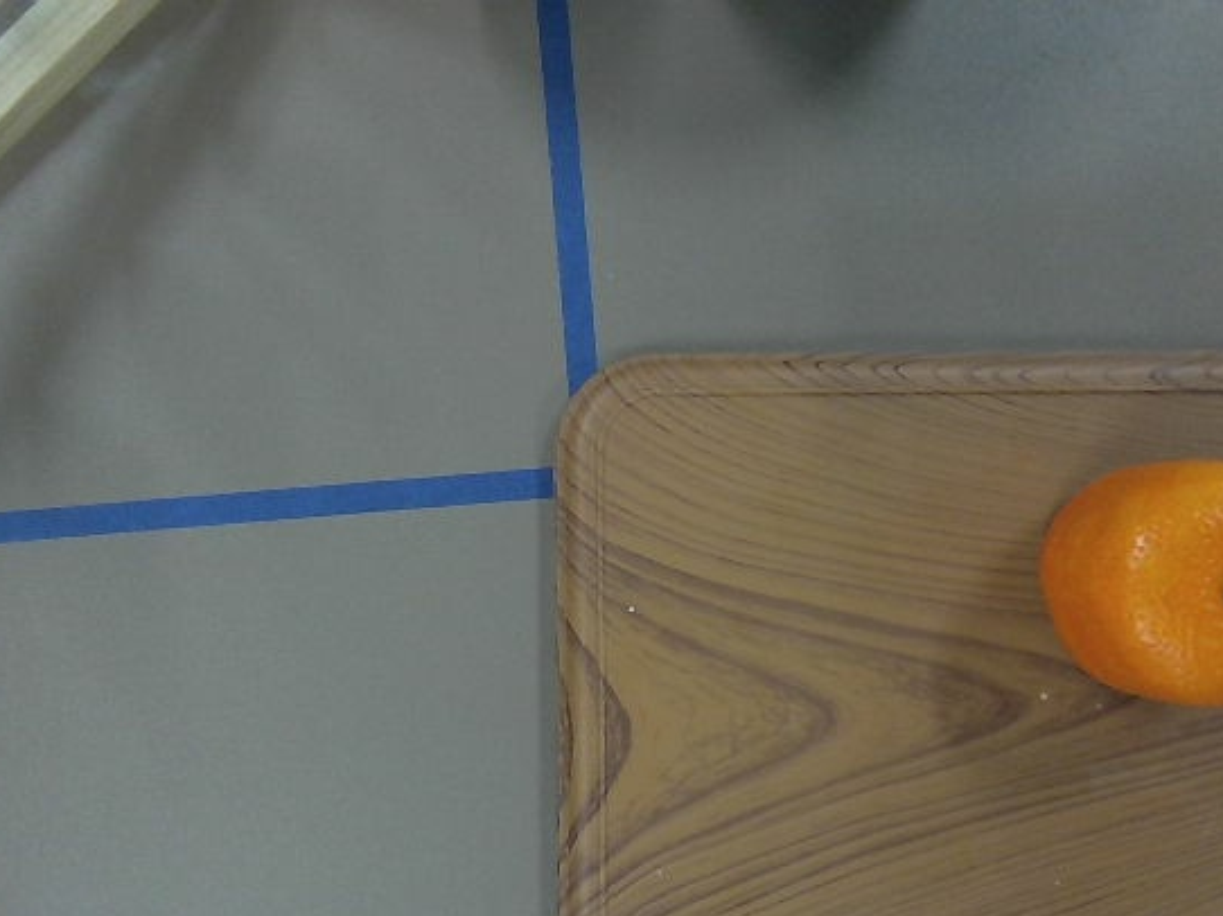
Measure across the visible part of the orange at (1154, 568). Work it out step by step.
Physical size ≈ 6.8 cm
Edge pixels: (1154, 463), (1154, 700)
Apparent size = 700 - 463 = 237 px
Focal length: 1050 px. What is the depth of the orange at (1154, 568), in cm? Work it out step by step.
Distance = focal length · physical size / apparent size = 1050 · 6.8 / 237 = 30.1 cm
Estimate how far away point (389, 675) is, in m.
0.345
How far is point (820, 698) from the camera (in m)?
0.334
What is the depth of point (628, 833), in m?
0.336
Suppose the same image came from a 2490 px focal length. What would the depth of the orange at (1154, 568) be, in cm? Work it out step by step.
Distance = focal length · physical size / apparent size = 2490 · 6.8 / 237 = 71.4 cm
